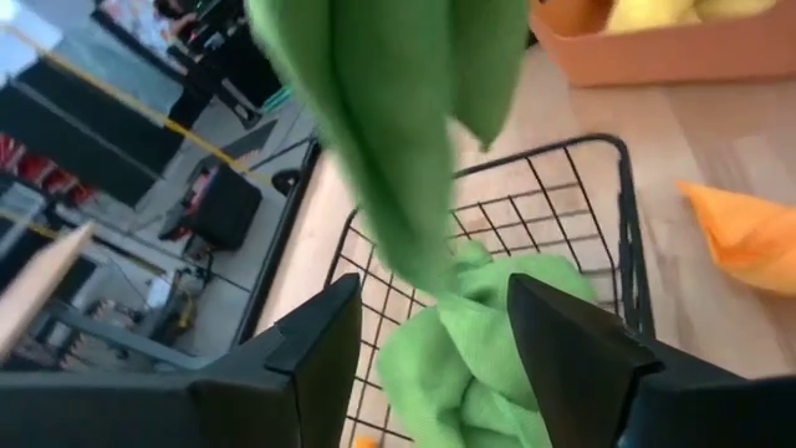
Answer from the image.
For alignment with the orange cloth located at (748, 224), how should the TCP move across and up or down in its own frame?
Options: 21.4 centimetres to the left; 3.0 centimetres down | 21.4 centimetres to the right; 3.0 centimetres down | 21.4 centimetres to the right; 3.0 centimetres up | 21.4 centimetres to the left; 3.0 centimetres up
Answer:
21.4 centimetres to the right; 3.0 centimetres down
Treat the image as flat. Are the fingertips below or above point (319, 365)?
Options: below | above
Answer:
above
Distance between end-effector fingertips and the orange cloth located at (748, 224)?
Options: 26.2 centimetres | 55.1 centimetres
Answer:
26.2 centimetres
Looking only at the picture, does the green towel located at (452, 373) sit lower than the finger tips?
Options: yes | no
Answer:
yes
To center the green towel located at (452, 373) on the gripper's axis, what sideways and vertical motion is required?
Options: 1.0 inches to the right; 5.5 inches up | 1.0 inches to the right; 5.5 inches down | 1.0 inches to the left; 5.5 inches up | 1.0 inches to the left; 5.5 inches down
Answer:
1.0 inches to the right; 5.5 inches down
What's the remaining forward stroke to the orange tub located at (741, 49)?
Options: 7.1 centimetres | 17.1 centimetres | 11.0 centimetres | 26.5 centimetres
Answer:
26.5 centimetres
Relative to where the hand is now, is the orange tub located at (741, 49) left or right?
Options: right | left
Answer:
right
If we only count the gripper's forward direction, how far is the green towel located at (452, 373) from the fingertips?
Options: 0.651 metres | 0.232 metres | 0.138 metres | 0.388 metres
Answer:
0.138 metres
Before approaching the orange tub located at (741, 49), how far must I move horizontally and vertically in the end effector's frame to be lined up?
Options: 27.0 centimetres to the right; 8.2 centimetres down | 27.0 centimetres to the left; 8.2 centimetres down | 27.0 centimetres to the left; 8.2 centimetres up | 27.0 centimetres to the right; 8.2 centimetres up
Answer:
27.0 centimetres to the right; 8.2 centimetres up
